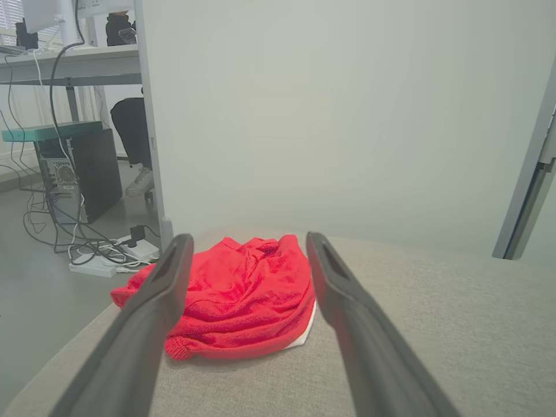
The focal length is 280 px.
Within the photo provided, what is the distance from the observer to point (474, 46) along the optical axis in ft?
2.07

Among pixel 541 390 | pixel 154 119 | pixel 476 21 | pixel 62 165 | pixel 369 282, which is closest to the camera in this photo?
pixel 541 390

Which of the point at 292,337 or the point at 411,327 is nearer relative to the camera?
the point at 292,337

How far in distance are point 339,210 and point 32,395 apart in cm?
72.0

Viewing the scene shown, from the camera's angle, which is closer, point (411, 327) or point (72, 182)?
point (411, 327)

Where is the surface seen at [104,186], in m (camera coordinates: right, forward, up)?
(-1.086, 1.696, 0.142)

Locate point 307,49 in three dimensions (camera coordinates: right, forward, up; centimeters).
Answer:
(6.9, 69.5, 37.7)

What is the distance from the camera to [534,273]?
1.425 feet

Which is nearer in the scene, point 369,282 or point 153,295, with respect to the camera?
point 153,295

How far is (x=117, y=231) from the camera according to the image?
1.47m

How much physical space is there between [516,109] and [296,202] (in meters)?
0.54

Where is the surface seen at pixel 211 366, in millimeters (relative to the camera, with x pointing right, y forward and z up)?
(-62, 256, -149)

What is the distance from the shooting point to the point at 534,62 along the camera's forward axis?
617mm

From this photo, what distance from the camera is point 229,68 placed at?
74.4 cm

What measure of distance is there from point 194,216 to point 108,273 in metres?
0.47

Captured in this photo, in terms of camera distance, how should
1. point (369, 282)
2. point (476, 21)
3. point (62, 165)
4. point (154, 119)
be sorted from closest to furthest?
point (369, 282), point (476, 21), point (154, 119), point (62, 165)

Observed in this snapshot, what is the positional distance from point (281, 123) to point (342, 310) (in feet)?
2.41

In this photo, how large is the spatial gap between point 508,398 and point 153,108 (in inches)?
36.28

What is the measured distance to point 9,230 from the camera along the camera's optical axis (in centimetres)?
139.4

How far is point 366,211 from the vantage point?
2.603 ft

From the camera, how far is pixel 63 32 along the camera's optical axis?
0.88 metres

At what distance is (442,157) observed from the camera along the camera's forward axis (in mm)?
713

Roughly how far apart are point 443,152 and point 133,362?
0.79m
